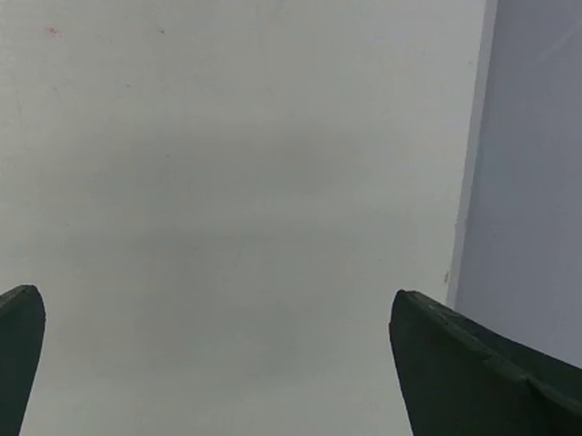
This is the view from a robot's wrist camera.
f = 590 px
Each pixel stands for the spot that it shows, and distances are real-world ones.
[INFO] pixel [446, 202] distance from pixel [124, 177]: 178mm
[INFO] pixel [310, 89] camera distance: 290mm
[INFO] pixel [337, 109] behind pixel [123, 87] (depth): 47mm
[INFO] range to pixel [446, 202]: 339mm
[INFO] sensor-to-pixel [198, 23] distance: 261mm
